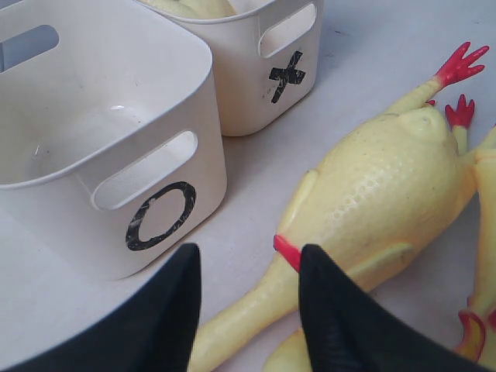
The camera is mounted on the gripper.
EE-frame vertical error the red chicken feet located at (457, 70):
Up by 0.04 m.
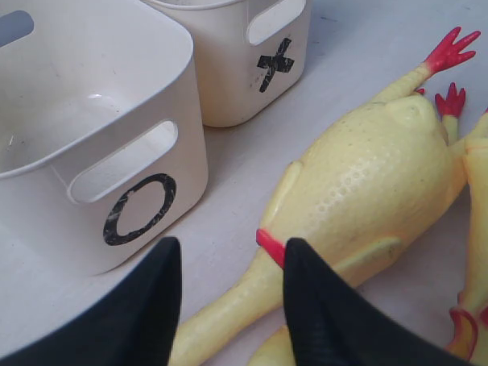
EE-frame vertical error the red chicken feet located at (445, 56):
Up by 0.04 m.
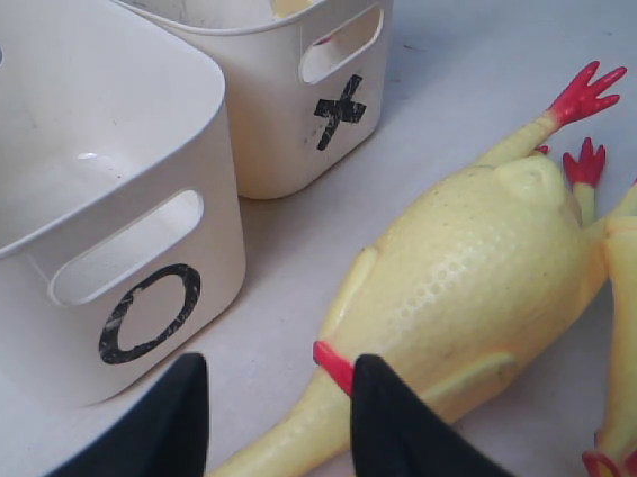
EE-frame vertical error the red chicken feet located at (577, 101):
Up by 0.04 m.
